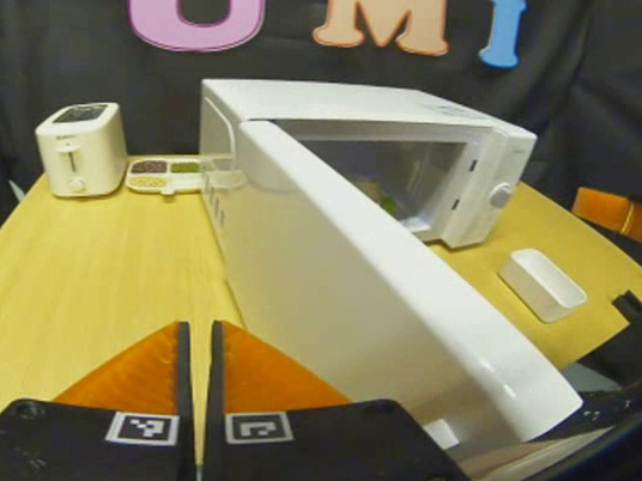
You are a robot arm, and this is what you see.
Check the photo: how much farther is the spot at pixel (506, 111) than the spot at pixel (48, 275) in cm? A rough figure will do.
The spot at pixel (506, 111) is 54 centimetres farther back.
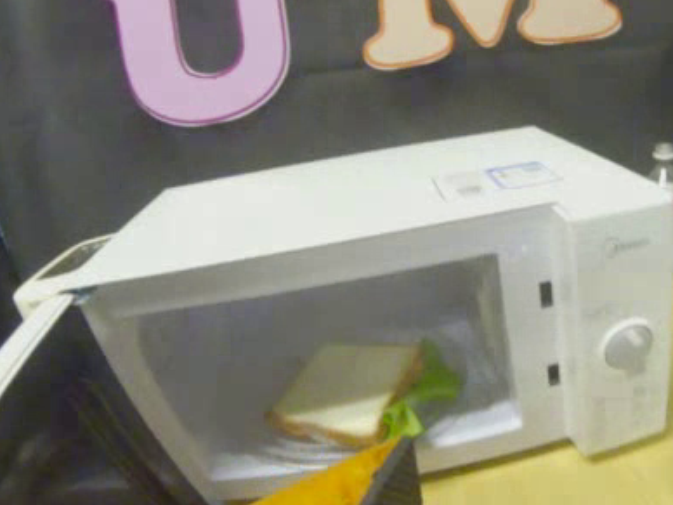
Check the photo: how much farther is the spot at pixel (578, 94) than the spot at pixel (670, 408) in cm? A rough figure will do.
The spot at pixel (578, 94) is 26 centimetres farther back.
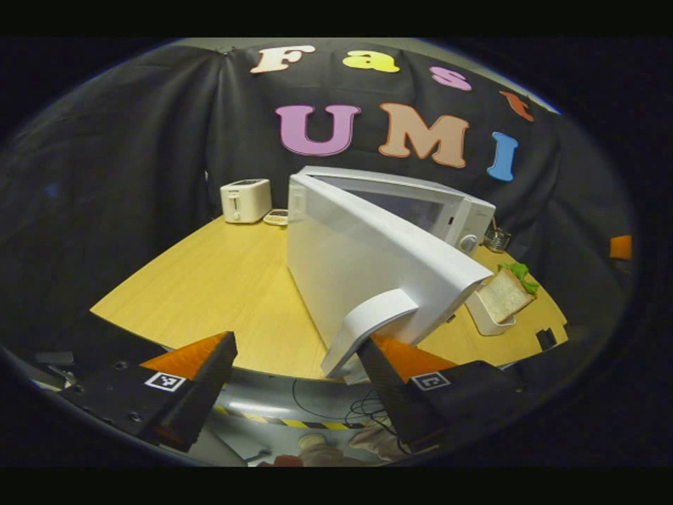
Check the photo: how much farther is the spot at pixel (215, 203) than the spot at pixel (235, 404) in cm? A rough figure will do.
The spot at pixel (215, 203) is 29 centimetres farther back.
